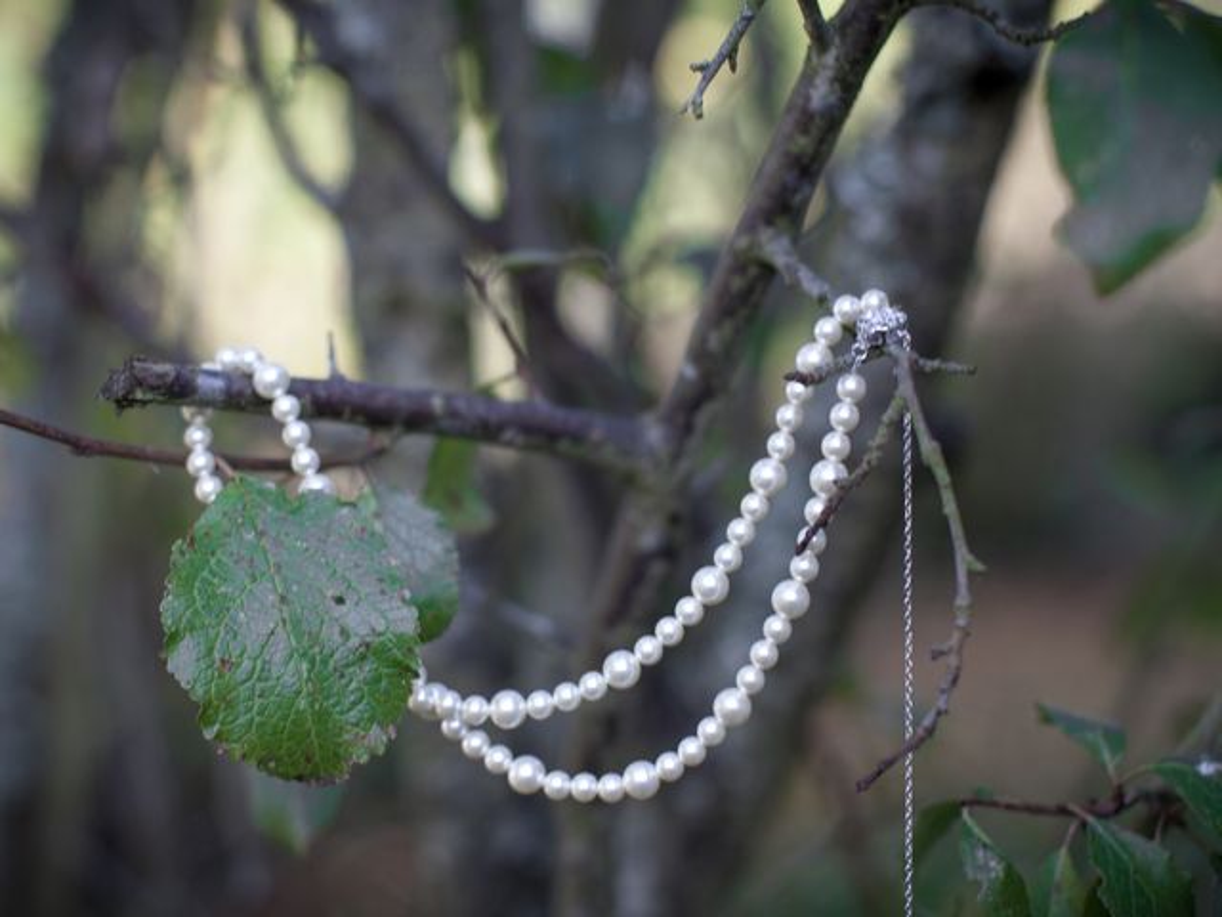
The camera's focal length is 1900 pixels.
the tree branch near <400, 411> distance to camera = 442 millimeters
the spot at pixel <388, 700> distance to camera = 401 millimeters
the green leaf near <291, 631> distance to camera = 400 millimeters
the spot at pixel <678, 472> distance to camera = 488 millimeters
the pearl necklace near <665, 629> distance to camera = 451 millimeters
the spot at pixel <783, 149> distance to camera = 421 millimeters
